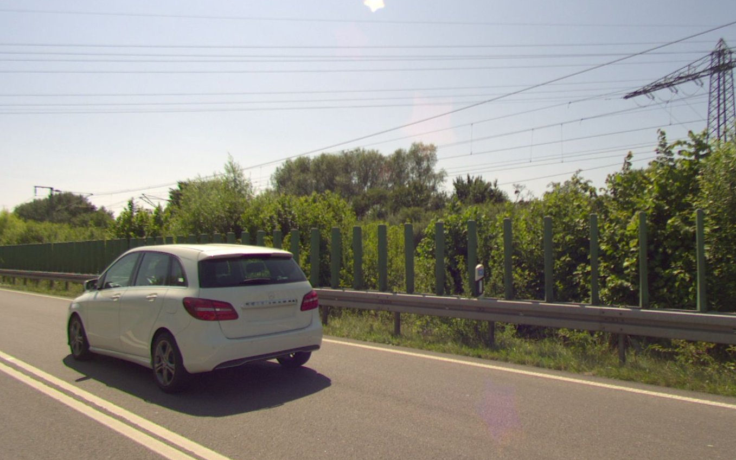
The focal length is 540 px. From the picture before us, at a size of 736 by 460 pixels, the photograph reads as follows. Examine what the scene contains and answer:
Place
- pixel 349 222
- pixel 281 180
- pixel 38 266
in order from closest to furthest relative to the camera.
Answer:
pixel 349 222, pixel 38 266, pixel 281 180

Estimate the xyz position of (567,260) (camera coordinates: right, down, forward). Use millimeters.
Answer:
(4069, 604, 10811)

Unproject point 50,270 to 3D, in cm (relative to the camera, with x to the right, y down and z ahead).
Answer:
(-1359, 170, 2412)

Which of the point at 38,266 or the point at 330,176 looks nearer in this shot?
the point at 38,266

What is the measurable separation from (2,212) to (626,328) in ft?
158

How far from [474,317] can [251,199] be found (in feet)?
47.6

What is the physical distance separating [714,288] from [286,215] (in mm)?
12024

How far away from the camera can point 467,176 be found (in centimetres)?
4981

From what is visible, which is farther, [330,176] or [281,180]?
[281,180]

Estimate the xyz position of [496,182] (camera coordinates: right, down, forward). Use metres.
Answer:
(11.16, -3.99, 46.20)

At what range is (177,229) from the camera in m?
22.3

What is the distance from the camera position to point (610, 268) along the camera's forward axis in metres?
9.45

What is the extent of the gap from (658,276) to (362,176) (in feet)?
208

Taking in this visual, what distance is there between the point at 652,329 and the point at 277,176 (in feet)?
245

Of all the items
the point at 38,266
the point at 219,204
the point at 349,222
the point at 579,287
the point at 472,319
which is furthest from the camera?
the point at 38,266

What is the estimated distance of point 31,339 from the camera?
983cm

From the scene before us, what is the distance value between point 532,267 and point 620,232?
227 centimetres

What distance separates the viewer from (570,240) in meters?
11.1

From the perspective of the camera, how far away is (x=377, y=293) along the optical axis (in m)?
5.33

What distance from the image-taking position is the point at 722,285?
7927 millimetres

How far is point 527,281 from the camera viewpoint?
10.3 metres

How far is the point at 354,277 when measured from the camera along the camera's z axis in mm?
5344

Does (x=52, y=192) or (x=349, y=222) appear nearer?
(x=349, y=222)
